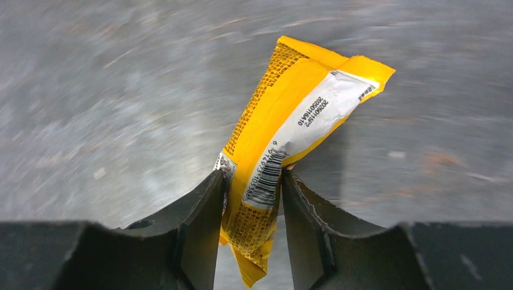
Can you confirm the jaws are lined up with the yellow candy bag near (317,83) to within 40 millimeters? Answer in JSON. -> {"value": false}
